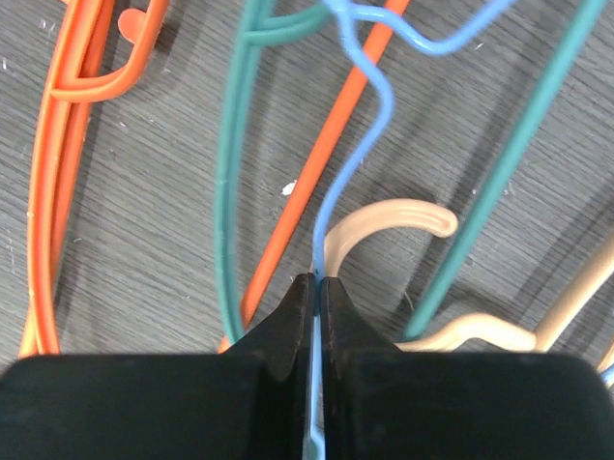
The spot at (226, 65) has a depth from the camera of 0.151 m.
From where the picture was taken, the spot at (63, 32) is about 0.132 m away.
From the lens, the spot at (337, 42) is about 0.145 m away.
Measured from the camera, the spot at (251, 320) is 0.178 m away.
